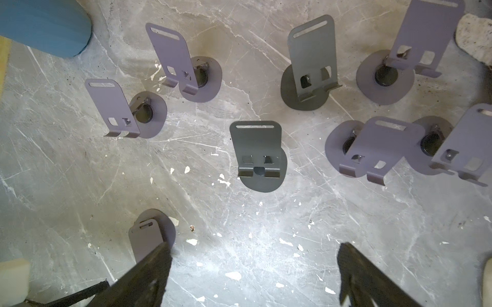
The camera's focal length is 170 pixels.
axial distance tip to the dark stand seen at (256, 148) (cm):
13.2
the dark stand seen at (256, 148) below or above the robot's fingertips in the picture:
above
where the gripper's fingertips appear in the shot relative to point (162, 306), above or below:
above
